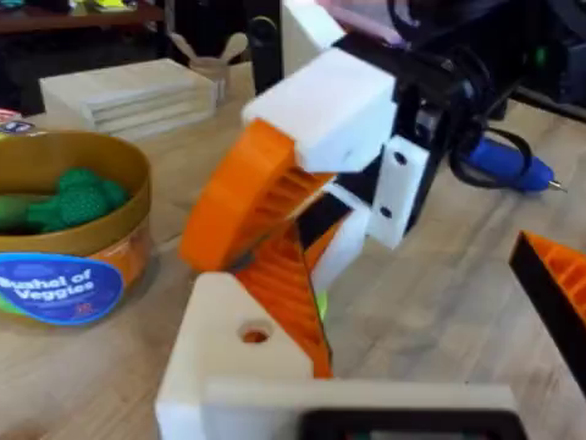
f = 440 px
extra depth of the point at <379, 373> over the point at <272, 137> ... 7 inches
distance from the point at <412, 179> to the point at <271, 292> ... 4 inches
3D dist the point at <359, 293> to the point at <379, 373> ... 3 inches
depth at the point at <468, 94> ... 8 inches
